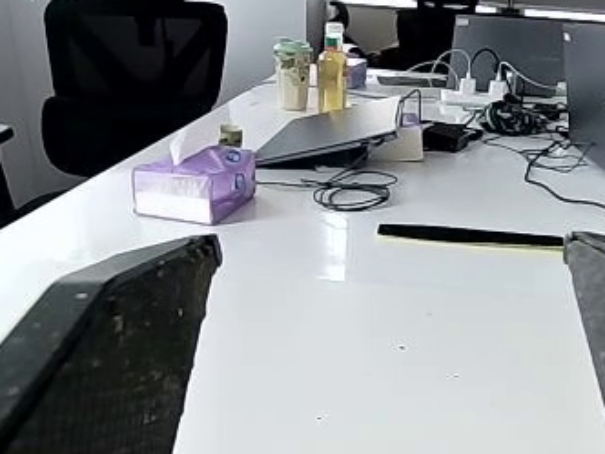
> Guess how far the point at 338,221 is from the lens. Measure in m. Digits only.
0.650
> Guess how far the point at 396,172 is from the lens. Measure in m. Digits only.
0.833
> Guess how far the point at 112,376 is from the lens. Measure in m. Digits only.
0.071
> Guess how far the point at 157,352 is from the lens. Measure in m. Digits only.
0.082
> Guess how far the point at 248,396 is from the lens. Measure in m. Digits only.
0.371
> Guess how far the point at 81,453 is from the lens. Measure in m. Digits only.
0.065
